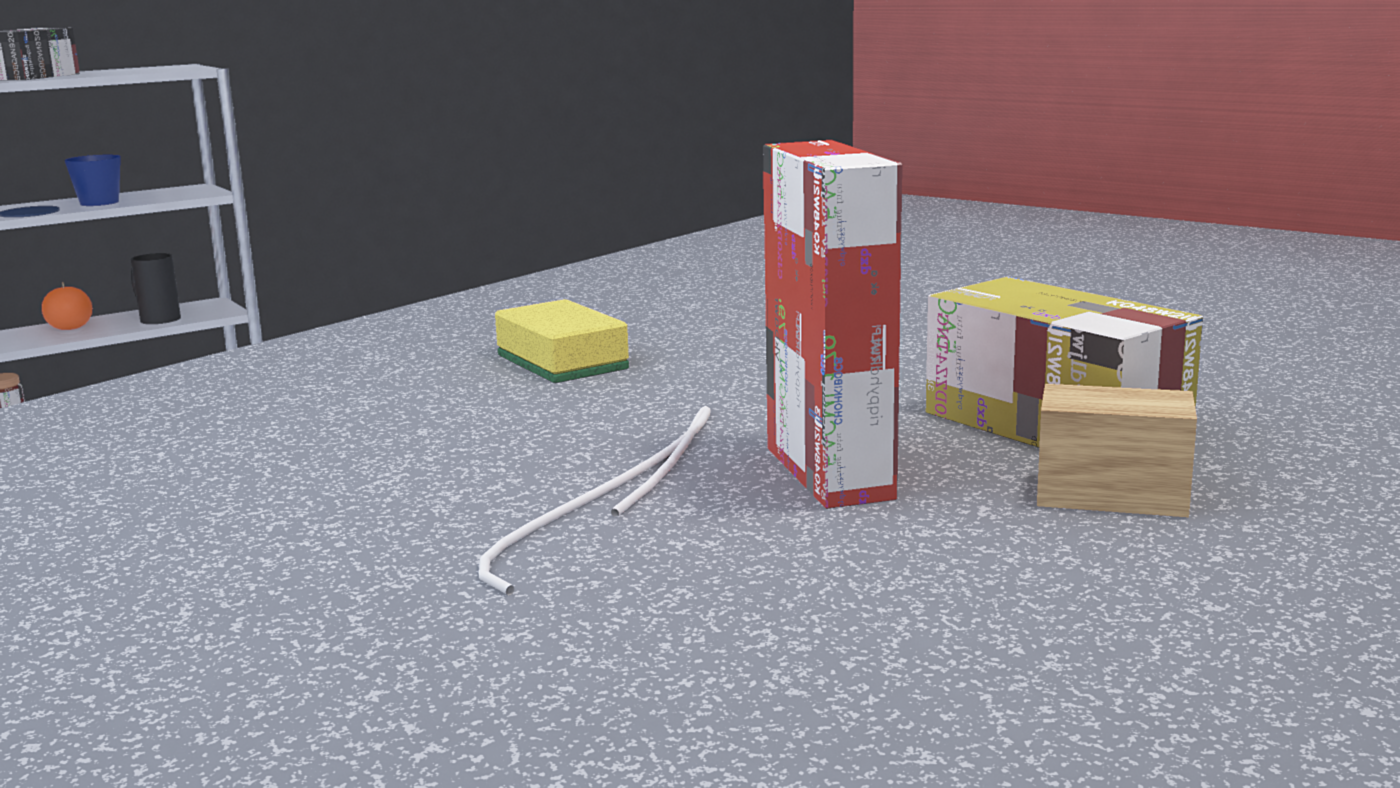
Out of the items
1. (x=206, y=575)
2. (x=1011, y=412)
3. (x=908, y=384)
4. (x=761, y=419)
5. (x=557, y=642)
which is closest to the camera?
(x=557, y=642)

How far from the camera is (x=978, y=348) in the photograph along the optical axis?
79.8cm

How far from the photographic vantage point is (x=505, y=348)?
38.51 inches

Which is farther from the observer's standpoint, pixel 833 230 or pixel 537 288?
pixel 537 288

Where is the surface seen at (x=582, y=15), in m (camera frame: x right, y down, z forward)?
(-0.352, -1.133, 4.211)

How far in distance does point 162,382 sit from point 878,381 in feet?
1.713

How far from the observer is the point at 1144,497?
2.235 ft

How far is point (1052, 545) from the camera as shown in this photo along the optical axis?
0.651 meters

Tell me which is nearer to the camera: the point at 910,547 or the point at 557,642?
the point at 557,642

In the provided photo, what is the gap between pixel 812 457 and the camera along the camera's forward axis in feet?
2.335

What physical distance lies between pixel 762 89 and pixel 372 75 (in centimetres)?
134.5

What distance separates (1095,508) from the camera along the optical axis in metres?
0.689

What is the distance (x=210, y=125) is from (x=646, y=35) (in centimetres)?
136.2

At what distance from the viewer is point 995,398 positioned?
0.795 metres

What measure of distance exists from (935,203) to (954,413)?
759 mm

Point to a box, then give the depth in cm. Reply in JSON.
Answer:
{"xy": [1046, 343], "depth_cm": 75.8}

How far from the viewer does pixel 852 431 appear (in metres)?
0.692

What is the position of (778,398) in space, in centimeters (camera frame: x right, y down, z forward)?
(4.2, 0.2, 75.8)
